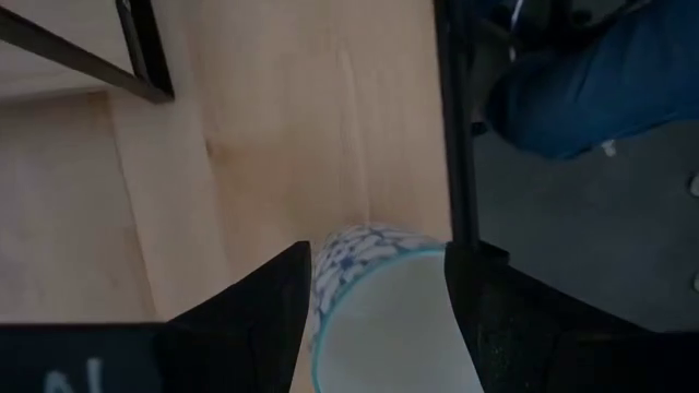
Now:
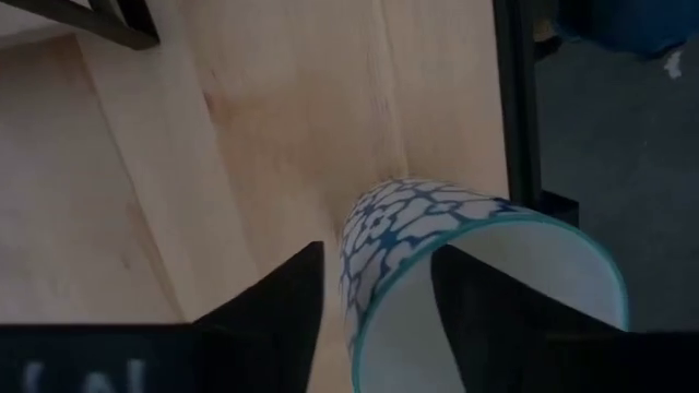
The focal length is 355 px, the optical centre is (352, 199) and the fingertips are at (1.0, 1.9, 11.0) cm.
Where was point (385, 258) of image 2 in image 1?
[344, 278]
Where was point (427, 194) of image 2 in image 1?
[379, 232]
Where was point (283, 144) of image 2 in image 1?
[267, 186]
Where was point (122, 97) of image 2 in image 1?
[137, 140]
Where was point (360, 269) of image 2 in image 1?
[324, 285]
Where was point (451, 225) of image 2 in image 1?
[391, 252]
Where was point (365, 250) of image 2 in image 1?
[328, 272]
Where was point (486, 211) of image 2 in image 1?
[417, 243]
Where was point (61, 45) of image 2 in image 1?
[94, 98]
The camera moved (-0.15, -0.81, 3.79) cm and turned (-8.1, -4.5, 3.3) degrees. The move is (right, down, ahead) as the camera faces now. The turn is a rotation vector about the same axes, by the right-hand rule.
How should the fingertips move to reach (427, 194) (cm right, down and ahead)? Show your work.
Same point in image 1: (379, 232)
Lens distortion: small
Corrected for the turn = (379, 232) rotated by (8.1, 4.5, -3.3) degrees = (408, 179)
Shift in x = 408 - 427 = -19 px
Pixels from centre = 408 - 352 = 56 px
Depth = (focal length × move right - pixels from centre × move ahead) / shift = (355 × (-0.15) - 56 × 3.79) / (-19) = (-53.25 - 212.24) / (-19) = -265.49 / (-19) = 14.0 cm
Right of the camera = (x - centre x) × depth / focal length = (427 - 352) × 14.0 / 355 = 3.0 cm
Down from the camera = (y - centre y) × depth / focal length = (194 - 199) × 14.0 / 355 = -0.2 cm
From the fingertips = (right, down, depth) - fingertips = (3.0, -0.2, 14.0) - (1.0, 1.9, 11.0) = (2.0, -2.1, 3.0) cm
Would the fingertips close on that exact spot? no
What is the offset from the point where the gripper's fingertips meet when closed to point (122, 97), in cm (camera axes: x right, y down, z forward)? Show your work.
Same point in image 1: (137, 140)
Lens distortion: small
Corrected for the turn = (137, 140) rotated by (8.1, 4.5, -3.3) degrees = (163, 102)
Shift in x = 163 - 122 = 41 px
Pixels from centre = 163 - 352 = -189 px
Depth = (focal length × move right - pixels from centre × move ahead) / shift = (355 × (-0.15) - (-189) × 3.79) / 41 = (-53.25 - (-716.31)) / 41 = 663.06 / 41 = 16.2 cm
Right of the camera = (x - centre x) × depth / focal length = (122 - 352) × 16.2 / 355 = -10.5 cm
Down from the camera = (y - centre y) × depth / focal length = (97 - 199) × 16.2 / 355 = -4.7 cm
From the fingertips = (right, down, depth) - fingertips = (-10.5, -4.7, 16.2) - (1.0, 1.9, 11.0) = (-11.5, -6.6, 5.2) cm
Would the fingertips close on that exact spot? no
